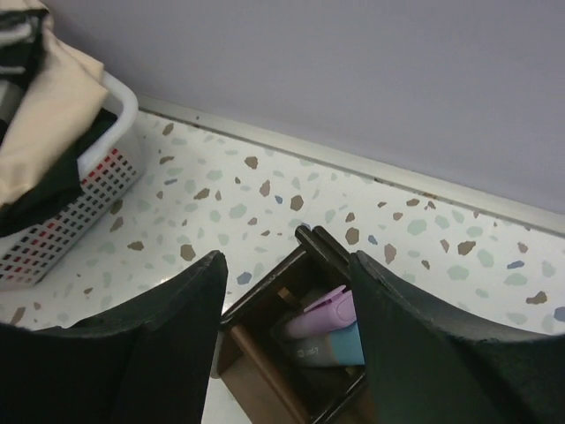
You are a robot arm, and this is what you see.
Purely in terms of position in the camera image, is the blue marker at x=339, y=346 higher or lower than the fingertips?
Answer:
lower
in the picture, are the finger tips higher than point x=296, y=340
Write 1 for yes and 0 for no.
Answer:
1
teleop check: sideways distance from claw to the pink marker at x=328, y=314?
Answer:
right 2.3cm
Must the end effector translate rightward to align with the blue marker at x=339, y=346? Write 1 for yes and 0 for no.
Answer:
1
